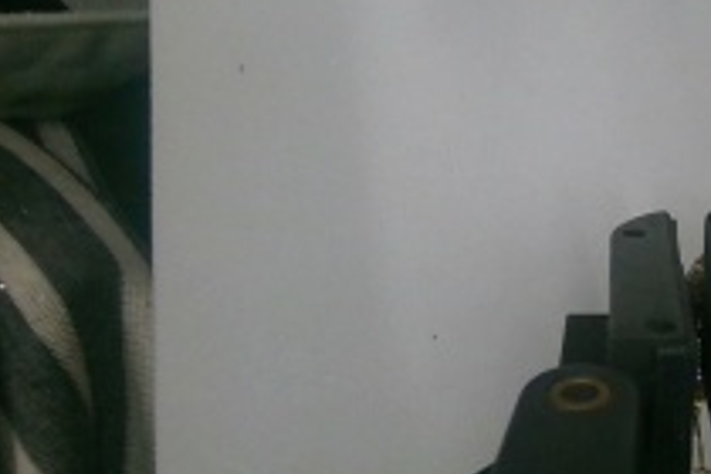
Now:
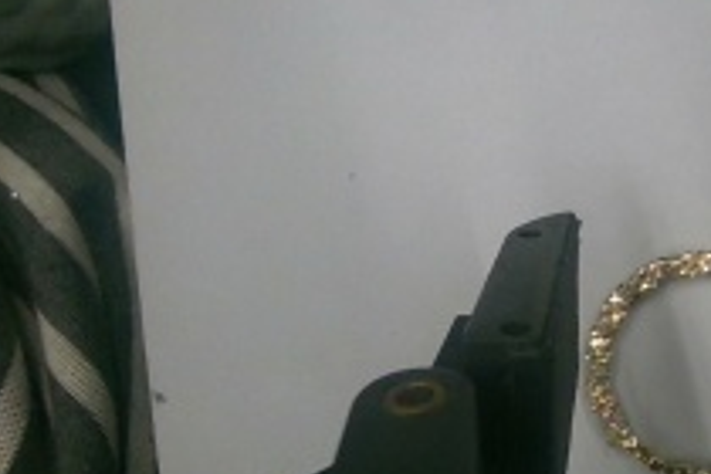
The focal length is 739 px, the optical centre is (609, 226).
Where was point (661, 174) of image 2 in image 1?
out of view
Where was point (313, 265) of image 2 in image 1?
[377, 447]
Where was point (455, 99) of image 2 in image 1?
[565, 248]
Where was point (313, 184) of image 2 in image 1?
[384, 341]
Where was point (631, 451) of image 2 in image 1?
out of view
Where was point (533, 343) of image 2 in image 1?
on the gripper
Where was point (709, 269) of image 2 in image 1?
out of view
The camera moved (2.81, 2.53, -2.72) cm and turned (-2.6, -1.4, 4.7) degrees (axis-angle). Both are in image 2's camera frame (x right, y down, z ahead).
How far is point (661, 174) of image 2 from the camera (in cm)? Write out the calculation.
In image 1: out of view, so can't triangulate
Depth ≈ 15.2 cm
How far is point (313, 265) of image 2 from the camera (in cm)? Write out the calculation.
In image 1: (377, 447)
Lens distortion: small
Corrected for the turn = (377, 447) rotated by (2.6, 1.4, -4.7) degrees = (417, 427)
Shift in y = 427 − 265 = 162 px
Pixels from centre = 427 − 226 = 201 px
Depth = (focal length × move down − pixels from centre × move ahead) / shift = (739 × 2.53 − 201 × (-2.72)) / 162 = (1869.67 − (-546.72)) / 162 = 2416.39 / 162 = 14.9 cm
